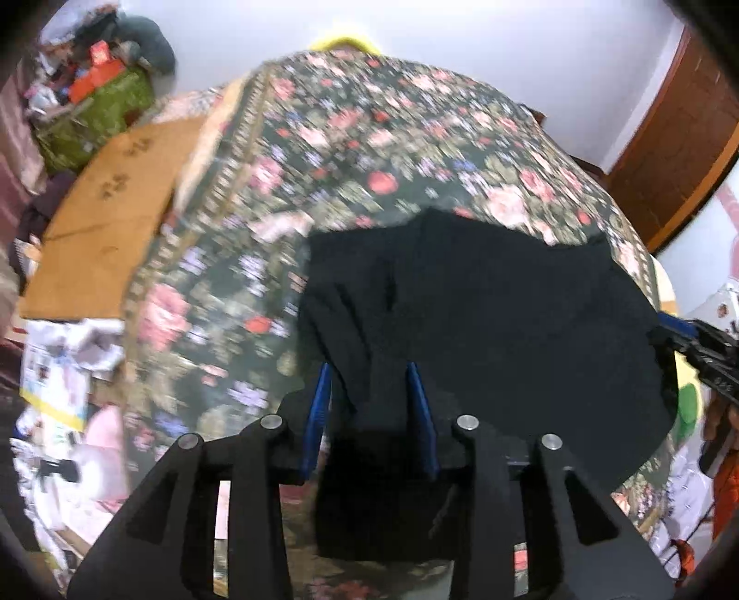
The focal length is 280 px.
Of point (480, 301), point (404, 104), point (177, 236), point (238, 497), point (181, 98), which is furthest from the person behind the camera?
point (181, 98)

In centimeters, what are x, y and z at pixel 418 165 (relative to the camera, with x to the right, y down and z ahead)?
(5.1, -14.2, 27.8)

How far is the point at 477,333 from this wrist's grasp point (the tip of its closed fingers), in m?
0.078

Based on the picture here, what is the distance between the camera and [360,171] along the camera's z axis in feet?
0.998

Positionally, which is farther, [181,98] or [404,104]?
[181,98]

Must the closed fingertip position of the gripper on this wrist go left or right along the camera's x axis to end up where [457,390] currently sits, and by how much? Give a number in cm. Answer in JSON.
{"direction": "right", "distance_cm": 4.9}

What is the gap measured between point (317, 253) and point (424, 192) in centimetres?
12.6

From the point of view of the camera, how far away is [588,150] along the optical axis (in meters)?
1.507

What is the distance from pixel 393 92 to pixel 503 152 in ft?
1.201

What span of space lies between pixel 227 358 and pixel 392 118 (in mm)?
449

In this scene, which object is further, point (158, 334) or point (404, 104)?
point (404, 104)

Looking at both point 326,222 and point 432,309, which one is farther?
point 326,222

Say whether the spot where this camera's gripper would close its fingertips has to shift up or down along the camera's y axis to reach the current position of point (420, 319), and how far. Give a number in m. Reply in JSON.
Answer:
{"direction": "up", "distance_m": 0.022}

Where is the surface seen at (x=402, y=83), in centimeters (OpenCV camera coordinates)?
(7.7, -50.8, 53.0)

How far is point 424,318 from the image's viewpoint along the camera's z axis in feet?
0.556

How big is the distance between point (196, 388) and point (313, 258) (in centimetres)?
13.9

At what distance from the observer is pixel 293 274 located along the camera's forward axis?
230 millimetres

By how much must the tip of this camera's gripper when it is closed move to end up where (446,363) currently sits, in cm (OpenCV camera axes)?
(4.4, 0.3, 2.7)

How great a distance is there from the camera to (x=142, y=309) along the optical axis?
192 mm

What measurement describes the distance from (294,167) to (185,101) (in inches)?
24.15

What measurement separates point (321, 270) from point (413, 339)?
0.262 ft

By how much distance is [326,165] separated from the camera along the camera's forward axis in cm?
37.8

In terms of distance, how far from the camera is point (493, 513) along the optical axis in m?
0.043

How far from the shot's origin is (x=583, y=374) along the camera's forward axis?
6.11 inches

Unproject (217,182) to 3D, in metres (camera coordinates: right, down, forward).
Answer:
(-0.201, -0.152, 0.311)

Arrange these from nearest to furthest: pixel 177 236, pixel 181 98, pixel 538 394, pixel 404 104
pixel 538 394 < pixel 177 236 < pixel 404 104 < pixel 181 98

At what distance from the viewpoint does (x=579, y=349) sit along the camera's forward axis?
0.546 feet
